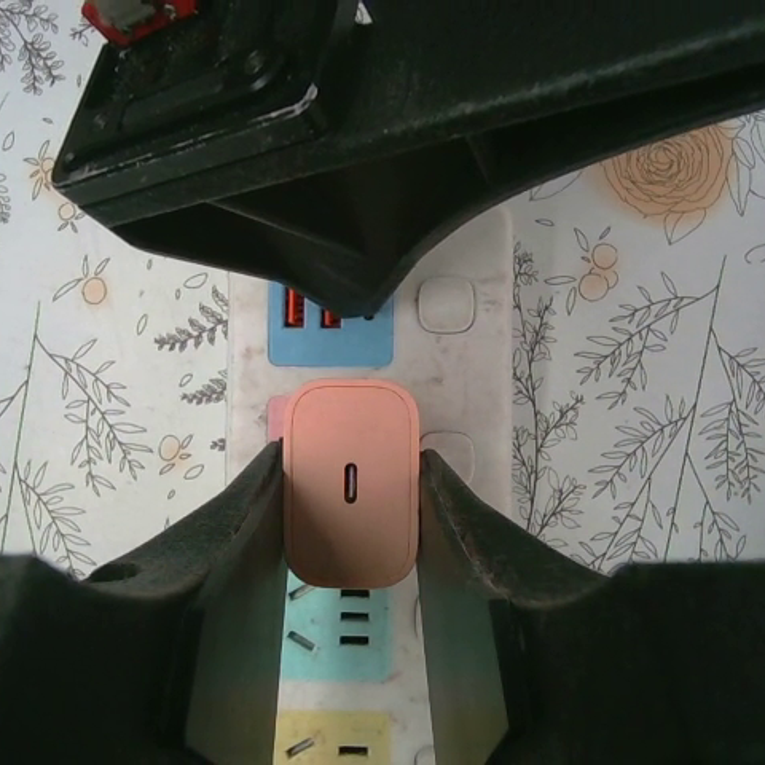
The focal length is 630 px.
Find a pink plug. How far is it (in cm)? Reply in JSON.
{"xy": [353, 526], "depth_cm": 12.6}
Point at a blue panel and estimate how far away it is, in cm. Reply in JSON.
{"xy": [327, 327], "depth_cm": 17.0}
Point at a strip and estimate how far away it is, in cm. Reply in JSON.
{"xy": [470, 416], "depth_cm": 16.8}
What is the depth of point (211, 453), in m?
0.200
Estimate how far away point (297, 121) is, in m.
0.074
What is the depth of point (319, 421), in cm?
12.7
